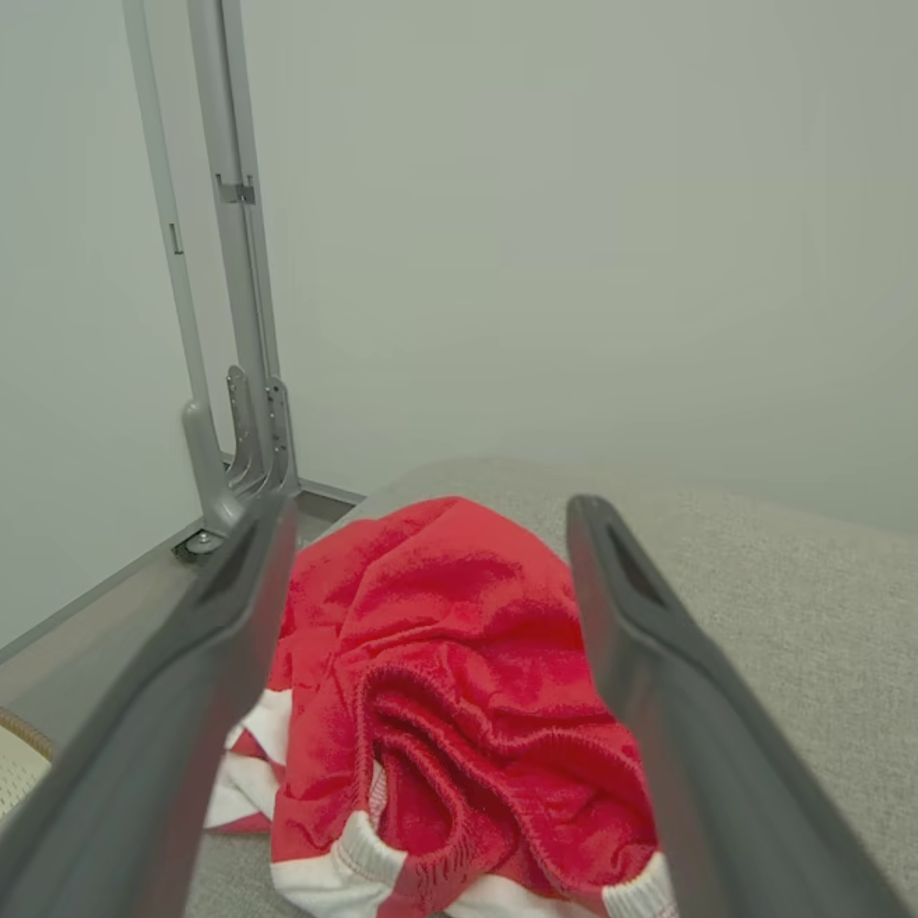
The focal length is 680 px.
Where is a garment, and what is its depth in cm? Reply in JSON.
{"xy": [431, 759], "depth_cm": 22.3}
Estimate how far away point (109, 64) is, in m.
0.713
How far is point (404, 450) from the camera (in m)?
0.938
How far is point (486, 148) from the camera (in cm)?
71.0
